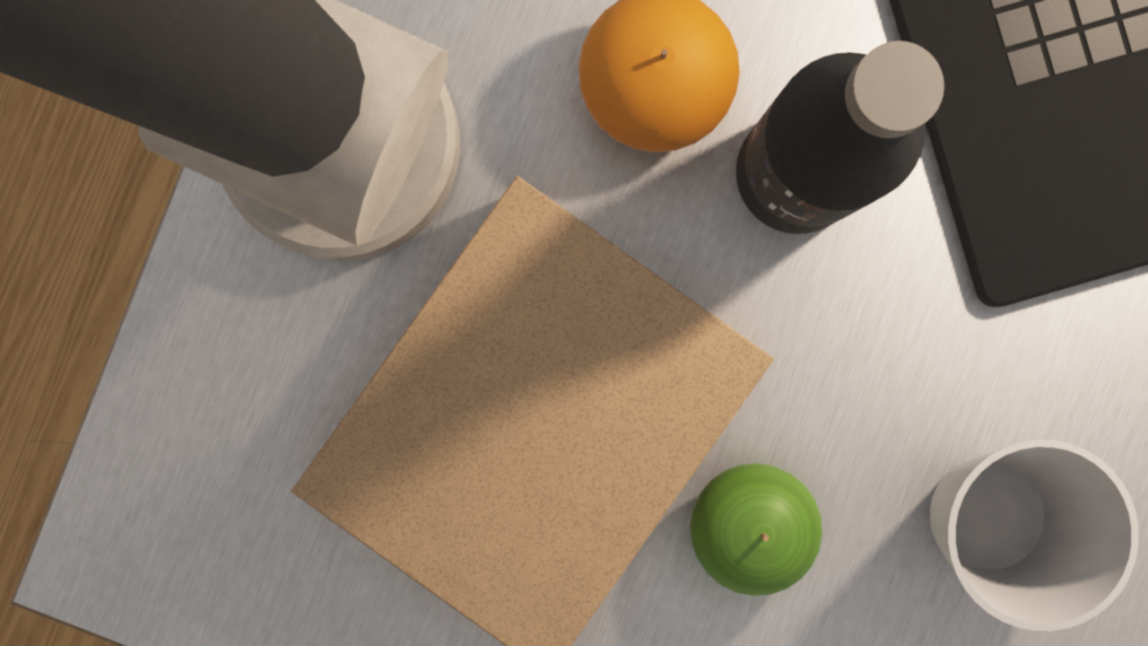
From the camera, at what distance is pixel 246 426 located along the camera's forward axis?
746mm

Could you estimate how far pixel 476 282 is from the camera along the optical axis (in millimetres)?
692

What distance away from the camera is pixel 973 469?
0.661m

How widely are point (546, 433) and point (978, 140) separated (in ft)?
0.816

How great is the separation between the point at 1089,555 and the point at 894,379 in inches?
4.73

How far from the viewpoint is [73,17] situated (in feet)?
0.987

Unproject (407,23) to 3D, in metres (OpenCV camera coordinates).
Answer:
(-0.080, -0.144, 0.751)

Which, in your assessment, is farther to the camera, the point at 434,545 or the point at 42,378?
the point at 42,378

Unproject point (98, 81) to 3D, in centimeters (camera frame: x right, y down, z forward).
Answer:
(-10.6, -5.4, 34.9)

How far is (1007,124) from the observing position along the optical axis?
73.8cm

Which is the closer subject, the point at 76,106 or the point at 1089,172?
the point at 1089,172

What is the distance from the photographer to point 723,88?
2.281ft

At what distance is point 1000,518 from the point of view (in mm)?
741

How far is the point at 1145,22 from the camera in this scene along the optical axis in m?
0.739

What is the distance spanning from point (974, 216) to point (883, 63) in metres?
0.237

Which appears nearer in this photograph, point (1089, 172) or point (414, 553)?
point (414, 553)

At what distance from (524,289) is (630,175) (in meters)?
0.094
